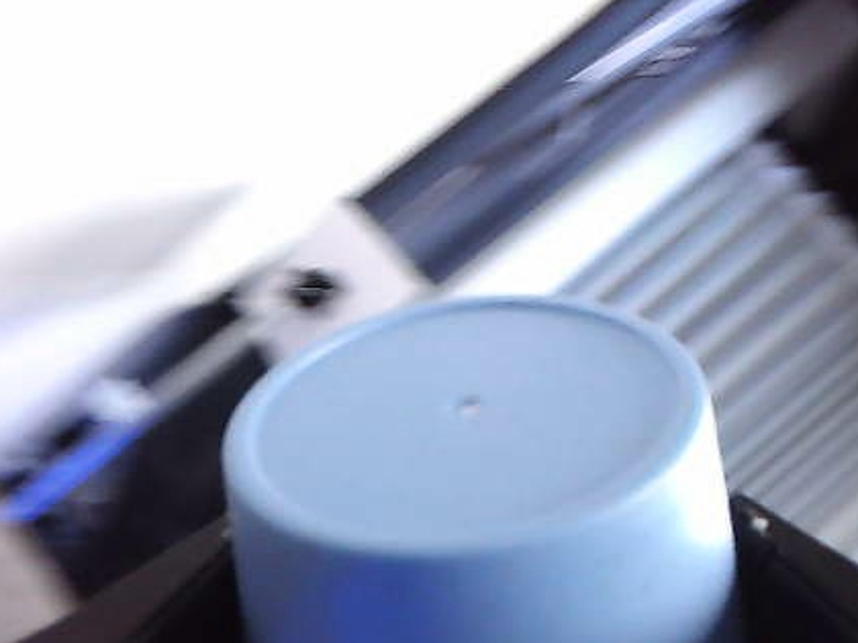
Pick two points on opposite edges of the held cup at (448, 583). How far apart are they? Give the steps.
Physical size ~ 5.6 cm
Edge pixels: (243, 607), (735, 551)
Size in pixels = sqrt((735 - 243)**2 + (607 - 551)**2) = 495 px
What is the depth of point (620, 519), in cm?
9.1
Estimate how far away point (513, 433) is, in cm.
10.1
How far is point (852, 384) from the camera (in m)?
2.576
